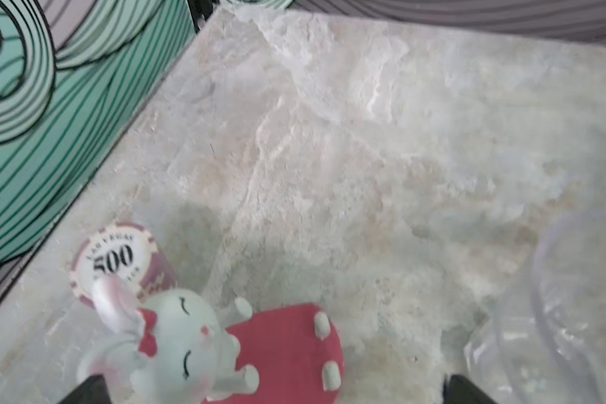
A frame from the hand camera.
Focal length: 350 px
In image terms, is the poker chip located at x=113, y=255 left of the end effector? yes
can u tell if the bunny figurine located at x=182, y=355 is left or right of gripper left
